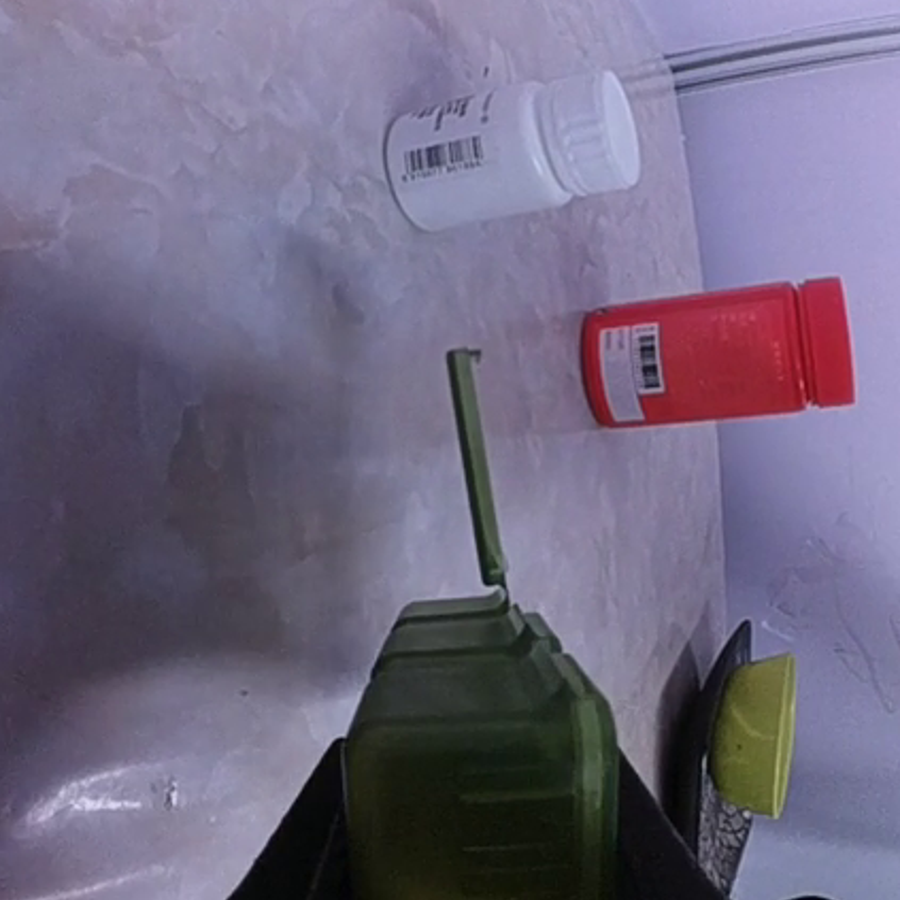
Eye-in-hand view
**Answer with one object name: which is farther from the gripper's fingertips, the red-orange bottle at (745, 352) or the small white bottle at (528, 147)?**
The red-orange bottle

**Versus the small white bottle at (528, 147), is the round red cap at (830, 373) closer or farther in camera depth?**
Farther

**From the round red cap at (830, 373), is the gripper toward the left or right edge of the image?**
Left

**In this photo, which way must the small white bottle at (528, 147) travel vertically to reach the round red cap at (830, 373): up or down?**
Down

